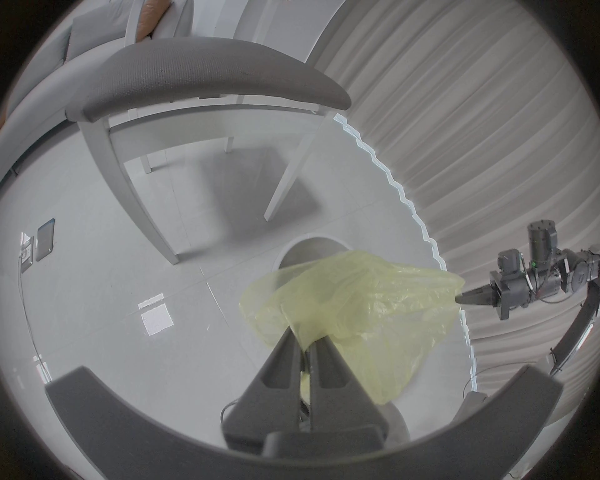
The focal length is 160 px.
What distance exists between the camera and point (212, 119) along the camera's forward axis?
0.147m

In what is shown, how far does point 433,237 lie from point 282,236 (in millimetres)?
1305

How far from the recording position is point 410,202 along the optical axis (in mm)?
1200

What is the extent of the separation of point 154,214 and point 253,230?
336 mm

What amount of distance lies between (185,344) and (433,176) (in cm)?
165.7

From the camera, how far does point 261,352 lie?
0.396m

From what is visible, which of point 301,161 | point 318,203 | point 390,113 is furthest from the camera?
point 390,113

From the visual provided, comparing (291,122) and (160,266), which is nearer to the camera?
(291,122)

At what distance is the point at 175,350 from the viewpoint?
0.301 metres

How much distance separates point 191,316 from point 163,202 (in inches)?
14.70

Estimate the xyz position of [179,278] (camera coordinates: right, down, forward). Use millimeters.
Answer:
(-335, 104, 378)

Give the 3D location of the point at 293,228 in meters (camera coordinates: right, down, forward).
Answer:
(-0.027, -0.048, 0.607)

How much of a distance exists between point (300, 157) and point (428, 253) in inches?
50.56

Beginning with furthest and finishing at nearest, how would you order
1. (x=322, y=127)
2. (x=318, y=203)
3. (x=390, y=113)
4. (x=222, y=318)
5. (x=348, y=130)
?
(x=348, y=130) → (x=390, y=113) → (x=318, y=203) → (x=222, y=318) → (x=322, y=127)

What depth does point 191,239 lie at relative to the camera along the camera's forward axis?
0.432 m

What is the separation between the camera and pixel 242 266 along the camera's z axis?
471mm

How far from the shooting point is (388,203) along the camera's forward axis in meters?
1.048

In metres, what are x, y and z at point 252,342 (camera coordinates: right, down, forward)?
(-0.134, 0.283, 0.398)

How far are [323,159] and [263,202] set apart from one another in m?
0.532

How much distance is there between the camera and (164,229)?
404 millimetres

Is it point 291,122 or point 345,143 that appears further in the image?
point 345,143

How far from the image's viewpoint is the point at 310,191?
73.2 centimetres

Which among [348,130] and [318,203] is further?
[348,130]
